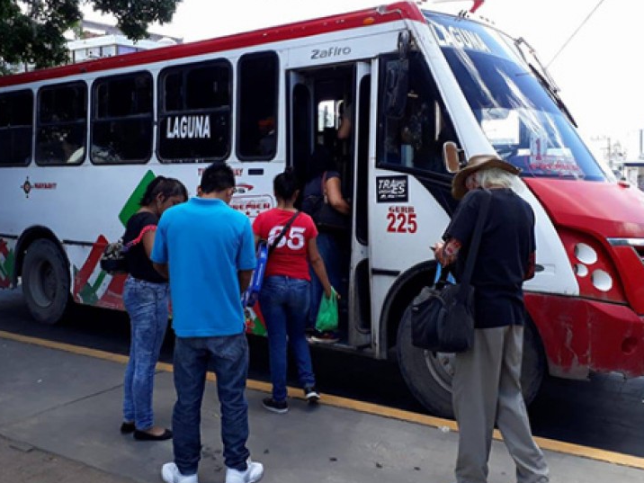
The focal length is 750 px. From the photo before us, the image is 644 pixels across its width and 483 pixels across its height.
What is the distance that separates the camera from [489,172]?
3.84 m

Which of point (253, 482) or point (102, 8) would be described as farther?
point (102, 8)

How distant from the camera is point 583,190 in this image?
16.1ft

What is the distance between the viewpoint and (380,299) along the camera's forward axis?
5608 millimetres

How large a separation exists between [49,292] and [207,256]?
5.58m

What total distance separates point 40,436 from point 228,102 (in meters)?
3.27

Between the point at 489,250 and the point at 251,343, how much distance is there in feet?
15.5

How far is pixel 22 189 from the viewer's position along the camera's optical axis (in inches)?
345

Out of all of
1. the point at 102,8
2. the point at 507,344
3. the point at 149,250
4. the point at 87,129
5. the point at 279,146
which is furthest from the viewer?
the point at 102,8

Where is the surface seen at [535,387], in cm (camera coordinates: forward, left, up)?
(494, -142, -97)

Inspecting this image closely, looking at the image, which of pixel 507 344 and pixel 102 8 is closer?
pixel 507 344

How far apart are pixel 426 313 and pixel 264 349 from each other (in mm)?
4074

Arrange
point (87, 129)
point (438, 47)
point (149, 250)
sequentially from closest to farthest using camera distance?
1. point (149, 250)
2. point (438, 47)
3. point (87, 129)

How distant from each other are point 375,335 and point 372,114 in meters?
1.68

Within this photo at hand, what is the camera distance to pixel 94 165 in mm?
7946

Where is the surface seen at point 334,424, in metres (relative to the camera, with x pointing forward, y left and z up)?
(5.11, -0.08, -1.26)

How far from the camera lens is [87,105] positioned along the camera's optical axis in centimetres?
808

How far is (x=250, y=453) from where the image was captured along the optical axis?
4586 millimetres

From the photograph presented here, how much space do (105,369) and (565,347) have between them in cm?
391

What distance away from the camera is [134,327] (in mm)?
4800

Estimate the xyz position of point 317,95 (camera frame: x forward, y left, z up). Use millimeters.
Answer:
(6556, 35, 1283)

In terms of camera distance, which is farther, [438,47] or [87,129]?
[87,129]

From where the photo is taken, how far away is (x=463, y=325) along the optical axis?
3.67m
